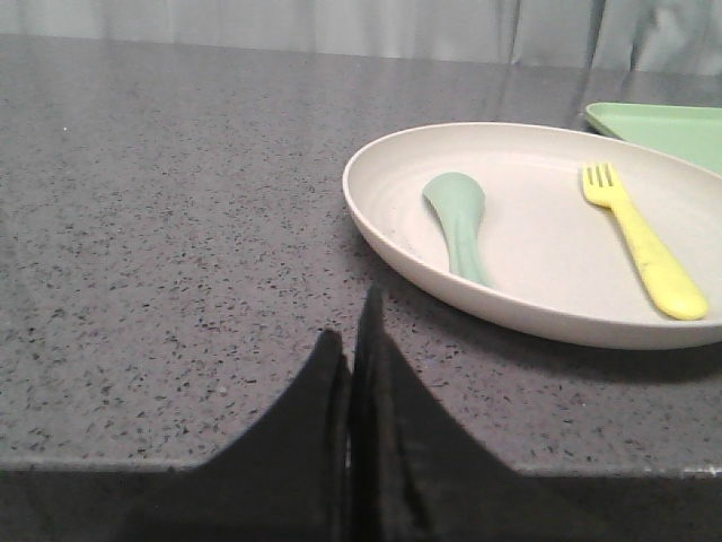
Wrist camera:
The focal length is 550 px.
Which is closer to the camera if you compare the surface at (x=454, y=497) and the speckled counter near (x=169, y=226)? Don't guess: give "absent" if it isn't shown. The surface at (x=454, y=497) sits closer.
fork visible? Yes.
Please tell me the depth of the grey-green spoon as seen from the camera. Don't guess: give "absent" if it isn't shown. 11.8 in, roughly.
